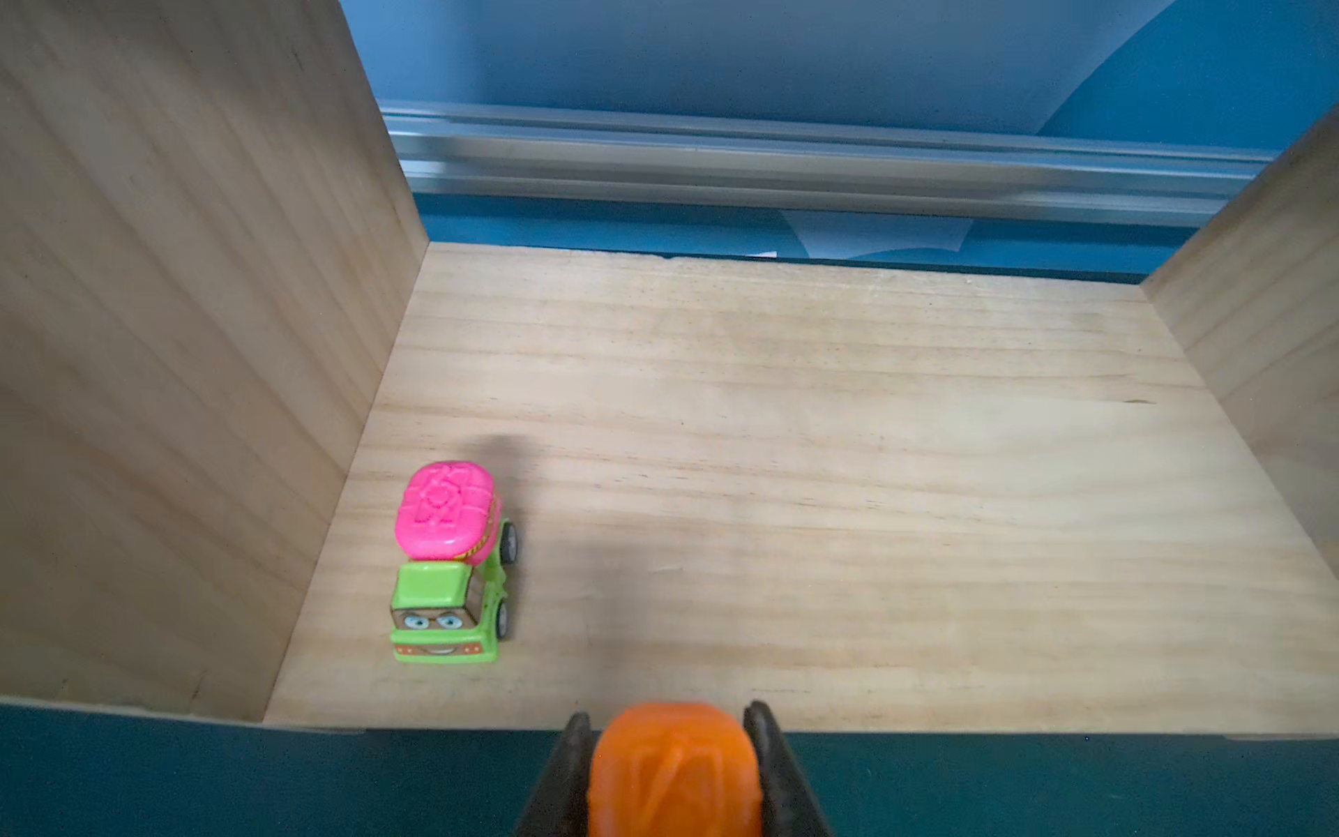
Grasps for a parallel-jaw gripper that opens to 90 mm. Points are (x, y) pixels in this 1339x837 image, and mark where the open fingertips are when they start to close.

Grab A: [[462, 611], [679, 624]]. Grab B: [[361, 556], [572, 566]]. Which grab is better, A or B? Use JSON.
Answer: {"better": "B", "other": "finger_hits_object"}

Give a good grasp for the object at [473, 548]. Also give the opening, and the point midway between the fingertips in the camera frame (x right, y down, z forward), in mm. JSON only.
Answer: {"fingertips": [[386, 570], [543, 571]], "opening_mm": 49, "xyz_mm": [-62, 33, 149]}

